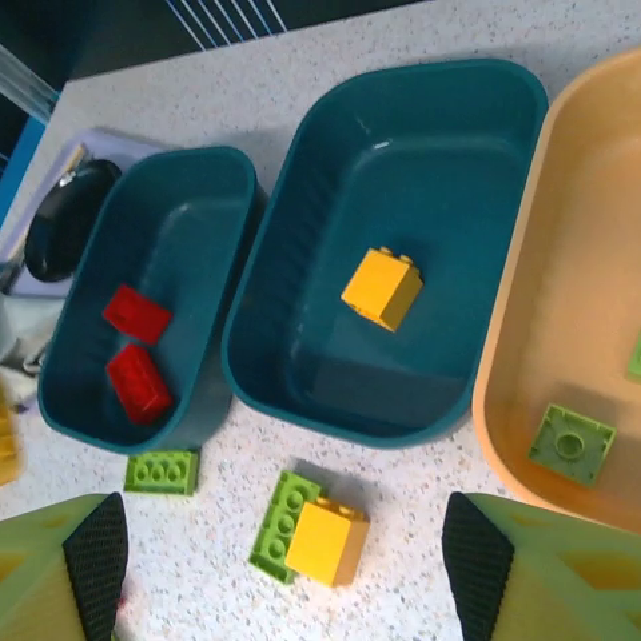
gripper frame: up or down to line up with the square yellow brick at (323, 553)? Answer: down
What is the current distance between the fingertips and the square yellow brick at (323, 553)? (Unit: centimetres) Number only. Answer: 22.6
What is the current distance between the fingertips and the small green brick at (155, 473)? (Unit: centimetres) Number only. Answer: 33.5
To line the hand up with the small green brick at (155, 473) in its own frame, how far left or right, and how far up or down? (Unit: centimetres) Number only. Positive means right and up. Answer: (-9.7, -20.9)
